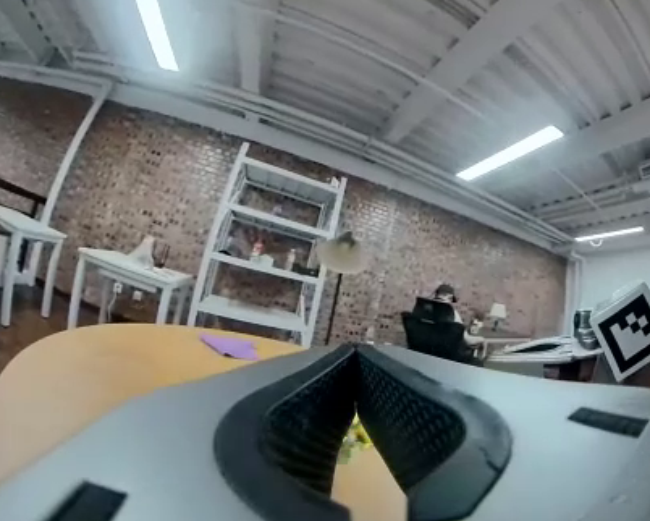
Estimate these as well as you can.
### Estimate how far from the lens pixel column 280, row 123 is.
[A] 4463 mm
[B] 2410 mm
B

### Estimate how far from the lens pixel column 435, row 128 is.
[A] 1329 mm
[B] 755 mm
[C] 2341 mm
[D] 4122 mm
C

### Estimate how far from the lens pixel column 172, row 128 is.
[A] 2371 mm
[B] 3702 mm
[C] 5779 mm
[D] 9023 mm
A

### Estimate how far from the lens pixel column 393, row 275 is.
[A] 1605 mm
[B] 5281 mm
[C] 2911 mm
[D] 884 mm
C

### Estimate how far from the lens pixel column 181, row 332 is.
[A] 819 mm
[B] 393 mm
A

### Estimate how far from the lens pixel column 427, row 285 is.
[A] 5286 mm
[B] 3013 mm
B

